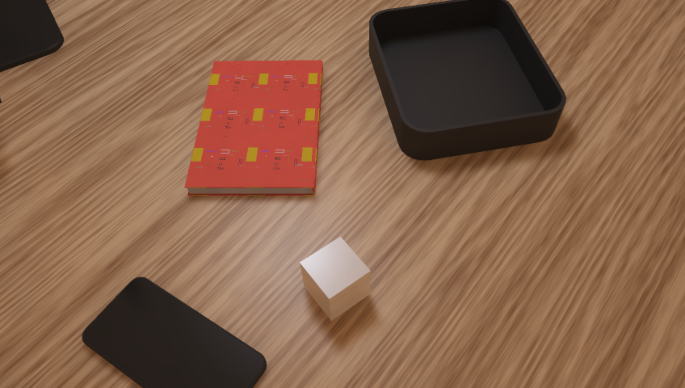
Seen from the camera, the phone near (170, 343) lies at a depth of 19.8 inches.
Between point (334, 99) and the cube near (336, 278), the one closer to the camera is the cube near (336, 278).
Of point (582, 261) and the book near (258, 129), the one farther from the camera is the book near (258, 129).
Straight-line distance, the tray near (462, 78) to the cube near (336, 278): 13.1 inches.
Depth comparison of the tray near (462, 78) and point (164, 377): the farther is the tray near (462, 78).
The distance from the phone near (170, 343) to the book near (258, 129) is 10.0 inches.
